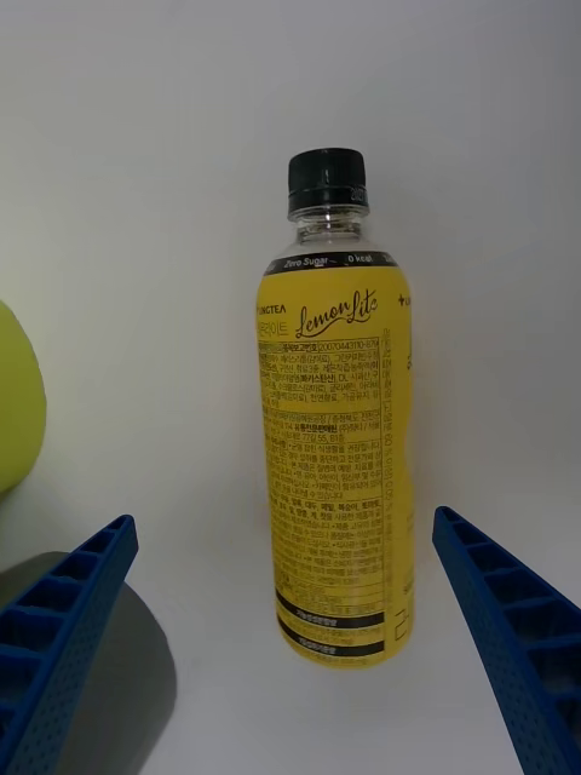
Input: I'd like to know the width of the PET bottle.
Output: Approx. 0.059m.
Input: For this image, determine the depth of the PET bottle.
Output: Approx. 0.176m.
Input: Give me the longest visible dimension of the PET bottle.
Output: Approx. 0.203m.
